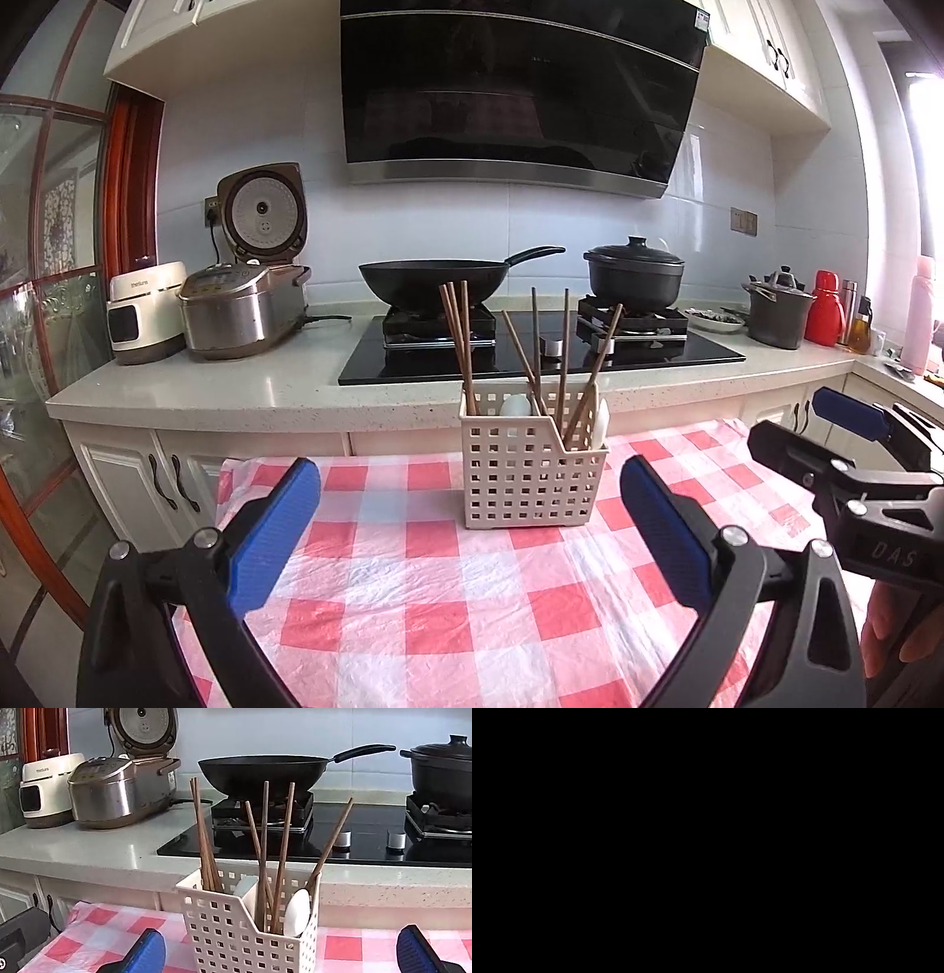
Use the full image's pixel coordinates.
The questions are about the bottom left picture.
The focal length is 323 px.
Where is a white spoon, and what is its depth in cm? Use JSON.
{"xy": [298, 912], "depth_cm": 31.9}
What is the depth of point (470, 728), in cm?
87.1
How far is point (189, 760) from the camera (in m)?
1.073
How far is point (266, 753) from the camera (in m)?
1.020
